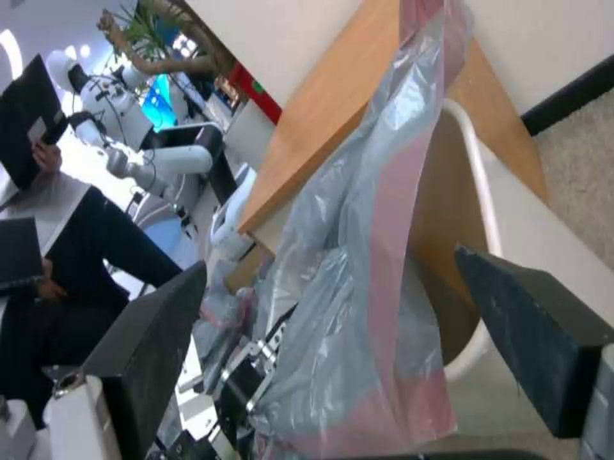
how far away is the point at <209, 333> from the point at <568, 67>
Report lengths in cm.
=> 105.1
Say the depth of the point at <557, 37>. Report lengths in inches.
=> 24.9
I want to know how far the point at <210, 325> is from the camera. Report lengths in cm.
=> 97.9
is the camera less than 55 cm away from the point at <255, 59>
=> no
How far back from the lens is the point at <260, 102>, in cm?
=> 105.1
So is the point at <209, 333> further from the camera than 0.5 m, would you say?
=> yes
